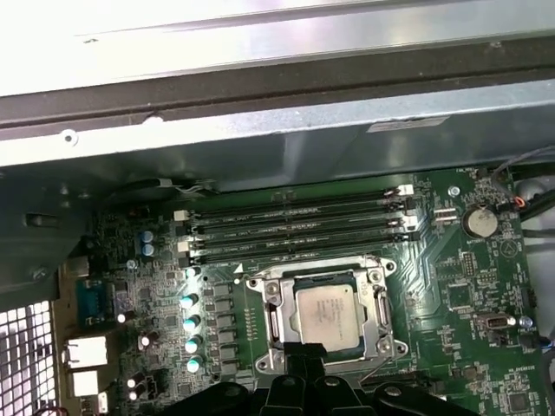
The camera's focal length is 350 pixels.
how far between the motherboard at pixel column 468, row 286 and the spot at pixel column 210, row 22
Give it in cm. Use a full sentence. The segment joining the motherboard at pixel column 468, row 286 and the spot at pixel column 210, row 22 has a length of 27.6 cm.
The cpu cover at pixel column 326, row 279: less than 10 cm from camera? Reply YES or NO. NO
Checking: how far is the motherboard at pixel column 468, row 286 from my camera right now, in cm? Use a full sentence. The motherboard at pixel column 468, row 286 lies at roughly 23.4 cm from the camera.
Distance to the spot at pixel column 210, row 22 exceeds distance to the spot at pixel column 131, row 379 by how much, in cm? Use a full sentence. The depth of the spot at pixel column 210, row 22 minus the depth of the spot at pixel column 131, row 379 comes out to 5.1 cm.
